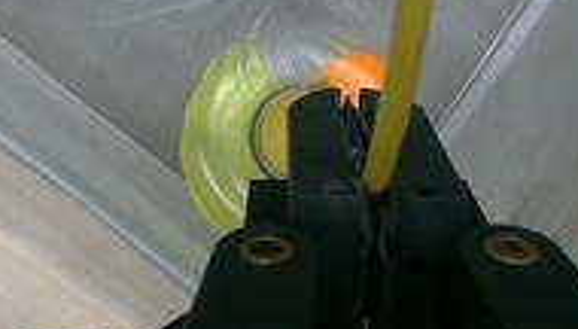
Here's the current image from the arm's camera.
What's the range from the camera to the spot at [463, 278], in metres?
0.073 m.
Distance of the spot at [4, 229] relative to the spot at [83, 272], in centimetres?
5.1 cm.
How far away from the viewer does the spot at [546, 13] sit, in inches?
14.6 in.
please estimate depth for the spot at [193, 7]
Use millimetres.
372 mm.
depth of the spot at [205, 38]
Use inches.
14.7 in.
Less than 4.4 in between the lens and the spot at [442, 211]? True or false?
True.
